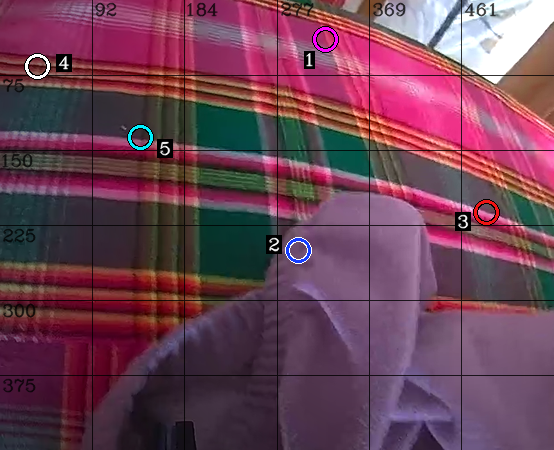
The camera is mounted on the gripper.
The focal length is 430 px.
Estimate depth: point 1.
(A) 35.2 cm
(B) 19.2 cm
A
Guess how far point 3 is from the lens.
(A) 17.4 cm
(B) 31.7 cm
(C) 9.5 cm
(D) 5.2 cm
B
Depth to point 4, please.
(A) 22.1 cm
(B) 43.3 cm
A
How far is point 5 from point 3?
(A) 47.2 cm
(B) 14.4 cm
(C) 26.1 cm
C
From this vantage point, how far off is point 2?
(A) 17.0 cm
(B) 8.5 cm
A
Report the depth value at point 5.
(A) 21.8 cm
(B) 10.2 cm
A
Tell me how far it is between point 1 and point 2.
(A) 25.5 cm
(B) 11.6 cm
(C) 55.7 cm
A
